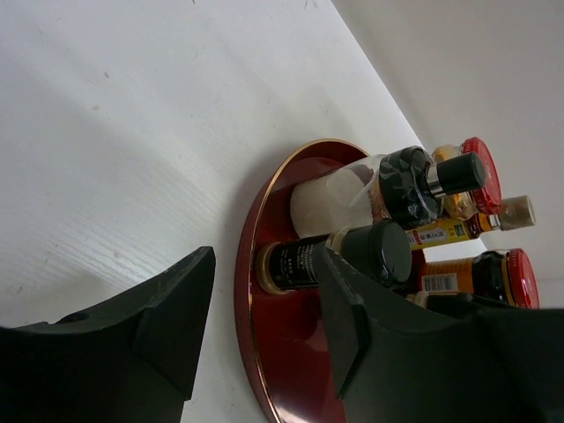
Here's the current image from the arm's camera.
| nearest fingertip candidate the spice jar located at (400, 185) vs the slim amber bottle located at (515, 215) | The spice jar. |
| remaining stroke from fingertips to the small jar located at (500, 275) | 71 millimetres. |
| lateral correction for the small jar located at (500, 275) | Right. |
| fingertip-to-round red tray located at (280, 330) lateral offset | 9 millimetres right. |
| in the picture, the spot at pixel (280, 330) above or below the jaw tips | Below. |
